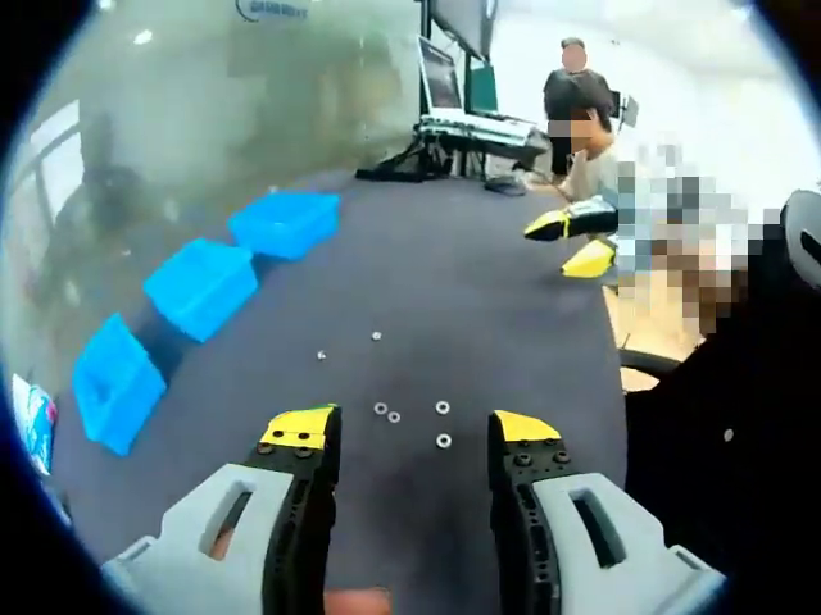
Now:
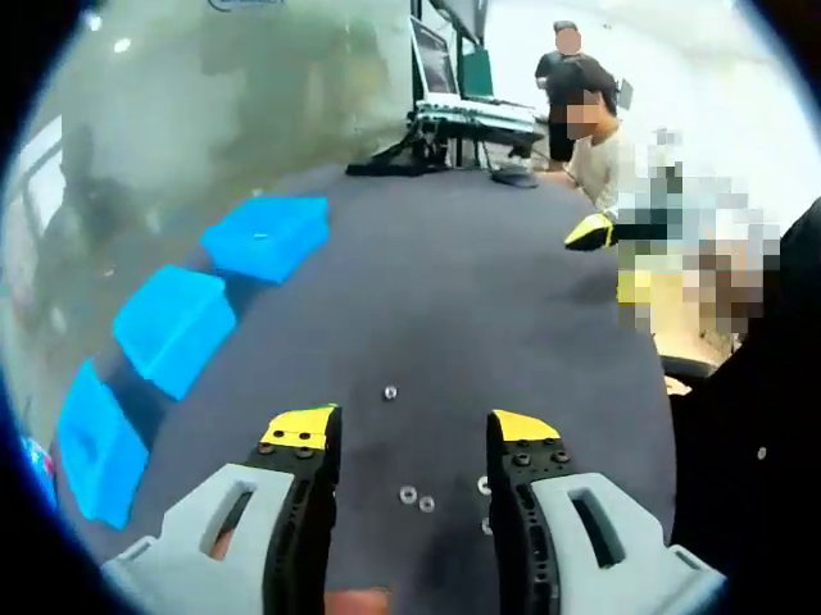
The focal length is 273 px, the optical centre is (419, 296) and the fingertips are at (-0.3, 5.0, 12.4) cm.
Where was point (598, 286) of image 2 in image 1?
[578, 289]
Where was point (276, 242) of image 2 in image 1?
[293, 228]
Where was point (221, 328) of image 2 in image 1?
[244, 290]
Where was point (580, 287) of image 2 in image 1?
[562, 290]
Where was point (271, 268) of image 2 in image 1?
[289, 248]
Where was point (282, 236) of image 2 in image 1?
[298, 224]
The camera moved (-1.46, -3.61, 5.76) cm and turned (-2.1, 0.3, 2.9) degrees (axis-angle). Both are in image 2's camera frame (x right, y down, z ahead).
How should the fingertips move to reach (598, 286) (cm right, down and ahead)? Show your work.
Match in image 1: (578, 289)
Lens distortion: too large to triangulate
Depth ≈ 26.3 cm
Right of the camera ≈ 20.4 cm
Down from the camera ≈ -1.2 cm
From the fingertips = (right, down, depth) - fingertips = (20.4, -1.2, 26.3) - (-0.3, 5.0, 12.4) = (20.7, -6.2, 13.9) cm
Between the fingers? no
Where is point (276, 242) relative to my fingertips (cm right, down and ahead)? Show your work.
Match in image 1: (293, 228)
Lens distortion: too large to triangulate
Depth ≈ 26.0 cm
Right of the camera ≈ -15.3 cm
Down from the camera ≈ -5.8 cm
From the fingertips = (right, down, depth) - fingertips = (-15.3, -5.8, 26.0) - (-0.3, 5.0, 12.4) = (-15.0, -10.8, 13.6) cm
Between the fingers? no
